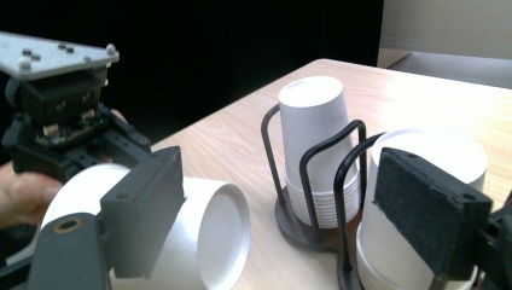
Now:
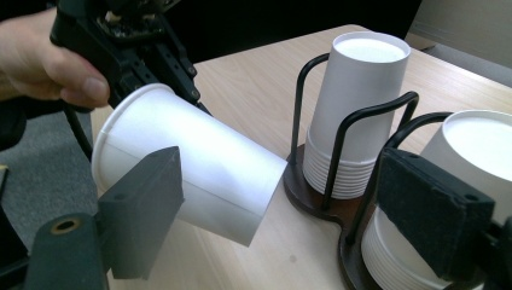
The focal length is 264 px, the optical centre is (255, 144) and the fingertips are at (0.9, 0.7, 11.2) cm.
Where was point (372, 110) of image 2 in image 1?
[323, 145]
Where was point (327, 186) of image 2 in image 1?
[312, 219]
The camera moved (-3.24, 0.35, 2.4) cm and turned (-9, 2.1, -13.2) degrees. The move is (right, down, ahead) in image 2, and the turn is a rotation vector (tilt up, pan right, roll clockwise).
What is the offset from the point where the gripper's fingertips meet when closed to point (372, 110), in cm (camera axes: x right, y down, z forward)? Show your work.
In image 1: (323, 145)
Lens distortion: small
Corrected for the turn = (323, 145) rotated by (9, -2.1, 13.2) degrees = (316, 118)
Parallax in x = 316 - 372 = -56 px
Pixels from centre = 316 - 255 = 61 px
Depth = (focal length * move right - pixels from centre * move ahead) / parallax = (264 * (-3.24) - 61 * 2.4) / (-56) = (-855.36 - 146.4) / (-56) = -1001.76 / (-56) = 17.9 cm
Right of the camera = (x - centre x) * depth / focal length = (372 - 255) * 17.9 / 264 = 7.9 cm
Down from the camera = (y - centre y) * depth / focal length = (110 - 144) * 17.9 / 264 = -2.3 cm
From the fingertips = (right, down, depth) - fingertips = (7.9, -2.3, 17.9) - (0.9, 0.7, 11.2) = (7.0, -3.0, 6.7) cm
Between the fingers? no
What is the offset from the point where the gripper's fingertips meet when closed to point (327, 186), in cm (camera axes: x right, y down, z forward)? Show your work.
In image 1: (312, 219)
Lens distortion: small
Corrected for the turn = (312, 219) rotated by (9, -2.1, 13.2) degrees = (287, 185)
Parallax in x = 287 - 327 = -40 px
Pixels from centre = 287 - 255 = 32 px
Depth = (focal length * move right - pixels from centre * move ahead) / parallax = (264 * (-3.24) - 32 * 2.4) / (-40) = (-855.36 - 76.8) / (-40) = -932.16 / (-40) = 23.3 cm
Right of the camera = (x - centre x) * depth / focal length = (327 - 255) * 23.3 / 264 = 6.4 cm
Down from the camera = (y - centre y) * depth / focal length = (186 - 144) * 23.3 / 264 = 3.7 cm
From the fingertips = (right, down, depth) - fingertips = (6.4, 3.7, 23.3) - (0.9, 0.7, 11.2) = (5.5, 3.0, 12.1) cm
Between the fingers? no
